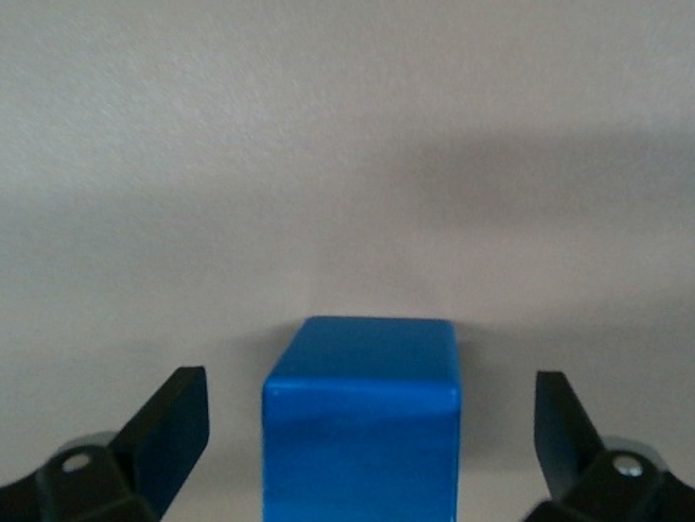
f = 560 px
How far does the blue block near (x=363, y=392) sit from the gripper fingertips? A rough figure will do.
Approximately 3 cm.
